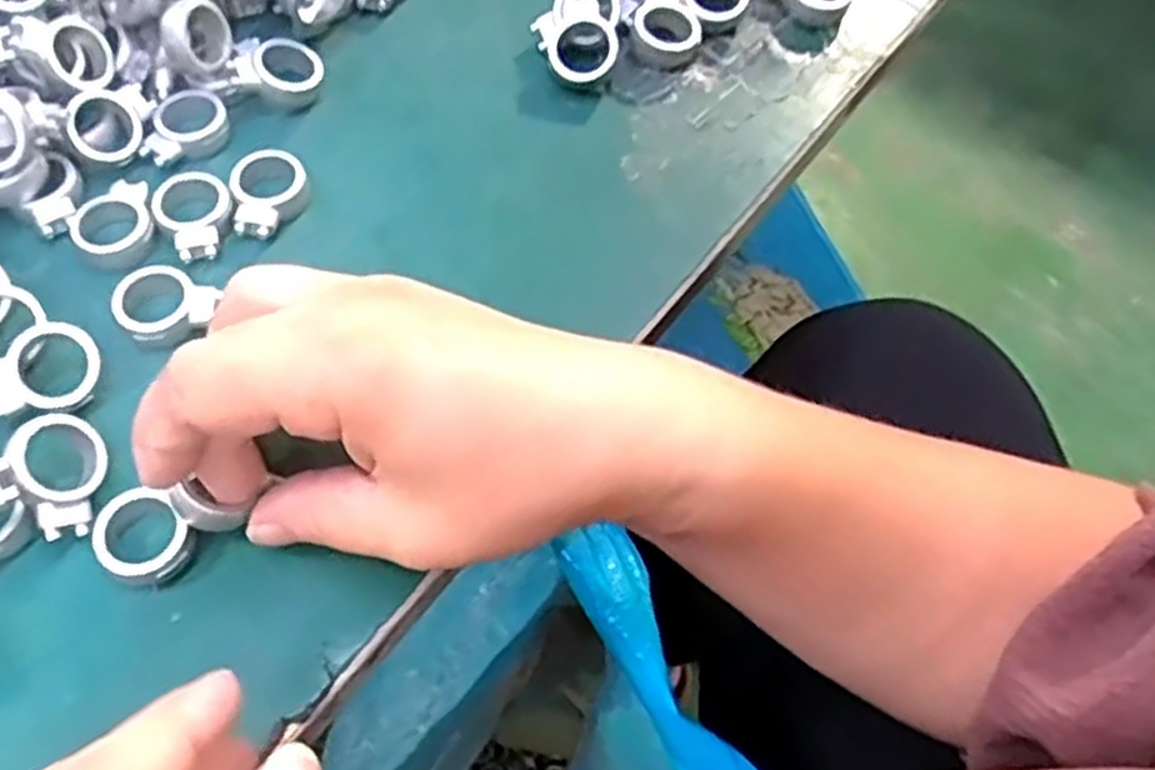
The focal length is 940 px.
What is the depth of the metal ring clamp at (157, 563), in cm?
25.5
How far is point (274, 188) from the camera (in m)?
0.314
